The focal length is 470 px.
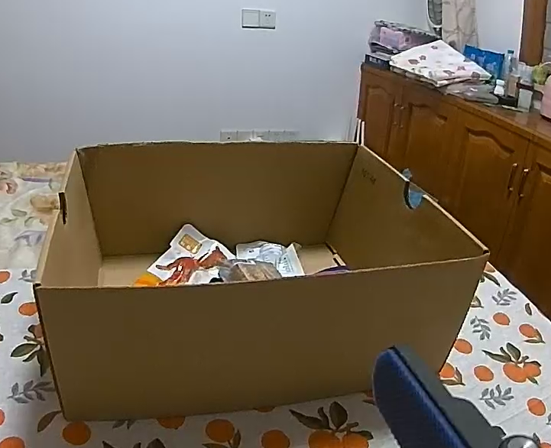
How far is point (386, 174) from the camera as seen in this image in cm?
45.3

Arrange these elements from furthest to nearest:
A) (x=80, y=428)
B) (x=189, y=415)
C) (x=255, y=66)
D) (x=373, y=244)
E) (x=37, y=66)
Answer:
(x=255, y=66)
(x=37, y=66)
(x=373, y=244)
(x=189, y=415)
(x=80, y=428)

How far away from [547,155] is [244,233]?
128.5 centimetres

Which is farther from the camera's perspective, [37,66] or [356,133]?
[356,133]

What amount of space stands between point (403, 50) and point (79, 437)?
2178mm

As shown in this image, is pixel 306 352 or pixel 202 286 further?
pixel 306 352

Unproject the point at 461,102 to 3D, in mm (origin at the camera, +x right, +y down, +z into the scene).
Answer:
(754, -464, 1726)

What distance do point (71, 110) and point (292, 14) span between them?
3.758 feet

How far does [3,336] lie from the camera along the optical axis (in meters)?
0.346

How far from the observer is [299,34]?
2177 millimetres

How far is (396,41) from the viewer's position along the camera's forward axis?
82.93 inches

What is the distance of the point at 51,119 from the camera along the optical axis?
1933 millimetres

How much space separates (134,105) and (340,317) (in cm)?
198.4

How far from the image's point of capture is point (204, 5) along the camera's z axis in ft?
6.410

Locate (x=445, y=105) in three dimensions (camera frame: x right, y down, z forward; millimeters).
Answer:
(717, -476, 1818)

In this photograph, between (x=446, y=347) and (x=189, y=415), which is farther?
(x=446, y=347)

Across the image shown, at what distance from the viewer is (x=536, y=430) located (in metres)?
0.320

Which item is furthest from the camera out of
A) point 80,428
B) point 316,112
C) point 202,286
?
point 316,112

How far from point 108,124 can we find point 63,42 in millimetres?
448

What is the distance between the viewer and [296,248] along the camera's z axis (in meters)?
0.535

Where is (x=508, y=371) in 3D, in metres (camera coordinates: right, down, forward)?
(0.220, 0.132, 0.381)

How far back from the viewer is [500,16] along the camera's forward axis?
1859mm

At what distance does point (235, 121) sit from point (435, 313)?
205.5cm
